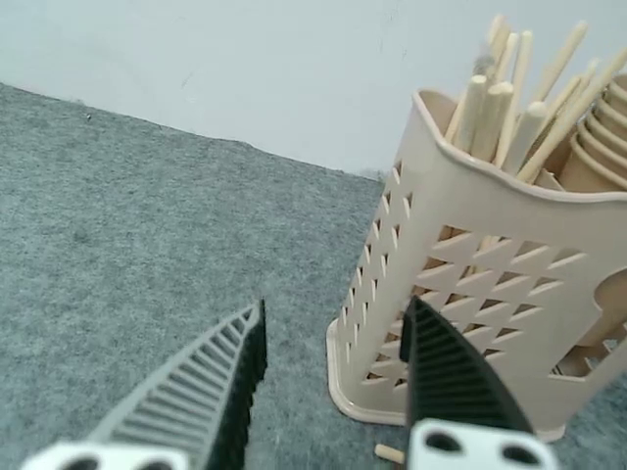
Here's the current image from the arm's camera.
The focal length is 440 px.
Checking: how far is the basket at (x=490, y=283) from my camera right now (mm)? 174 millimeters
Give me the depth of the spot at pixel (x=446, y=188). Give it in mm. 151 millimeters
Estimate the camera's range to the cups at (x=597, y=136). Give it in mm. 164 millimeters
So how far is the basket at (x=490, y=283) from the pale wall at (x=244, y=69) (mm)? 332 millimeters
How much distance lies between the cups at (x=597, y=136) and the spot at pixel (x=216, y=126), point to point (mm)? 366 millimeters
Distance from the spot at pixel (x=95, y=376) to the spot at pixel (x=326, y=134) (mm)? 319 millimeters
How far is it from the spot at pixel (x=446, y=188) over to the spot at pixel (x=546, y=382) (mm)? 127 millimeters
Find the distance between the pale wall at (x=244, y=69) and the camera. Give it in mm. 423 millimeters
